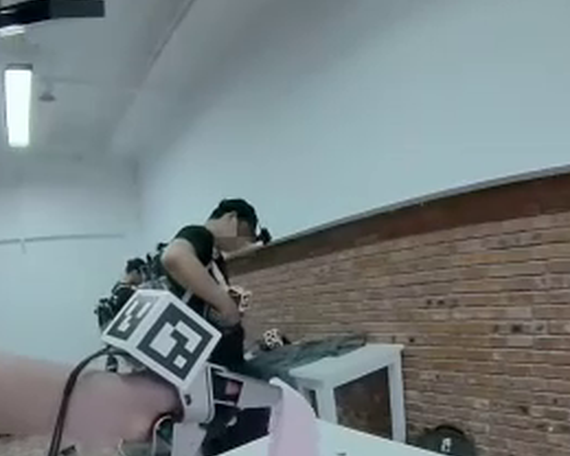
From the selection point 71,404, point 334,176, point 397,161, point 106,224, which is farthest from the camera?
point 106,224

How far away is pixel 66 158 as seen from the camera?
396.4cm

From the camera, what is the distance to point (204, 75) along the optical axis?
3.00 metres

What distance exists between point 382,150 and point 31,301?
3.93m

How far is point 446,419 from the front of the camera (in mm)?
1229

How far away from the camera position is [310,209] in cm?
189.4

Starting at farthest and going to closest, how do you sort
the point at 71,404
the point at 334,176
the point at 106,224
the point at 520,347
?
the point at 106,224, the point at 334,176, the point at 520,347, the point at 71,404

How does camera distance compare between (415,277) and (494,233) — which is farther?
(415,277)

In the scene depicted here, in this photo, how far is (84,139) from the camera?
151.48 inches

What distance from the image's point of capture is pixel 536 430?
2.998 feet

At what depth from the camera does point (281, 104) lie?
2.14m

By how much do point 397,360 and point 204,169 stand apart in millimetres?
2210

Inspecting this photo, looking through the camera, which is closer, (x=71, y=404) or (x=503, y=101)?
(x=71, y=404)

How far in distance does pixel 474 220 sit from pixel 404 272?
41.7cm

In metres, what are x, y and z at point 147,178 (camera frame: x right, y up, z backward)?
(-1.654, 0.648, -4.144)

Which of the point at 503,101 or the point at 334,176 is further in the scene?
the point at 334,176

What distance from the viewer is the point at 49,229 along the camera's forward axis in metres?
3.69

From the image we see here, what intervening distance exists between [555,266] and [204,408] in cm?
130.2

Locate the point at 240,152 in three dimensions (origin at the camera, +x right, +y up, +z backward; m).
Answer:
(-0.320, 0.542, -2.482)

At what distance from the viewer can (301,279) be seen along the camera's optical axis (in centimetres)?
209.5

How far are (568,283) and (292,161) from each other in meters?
1.55

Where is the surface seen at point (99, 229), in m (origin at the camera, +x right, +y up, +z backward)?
(-2.283, 0.089, -4.045)

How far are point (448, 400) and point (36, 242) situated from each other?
14.324 feet
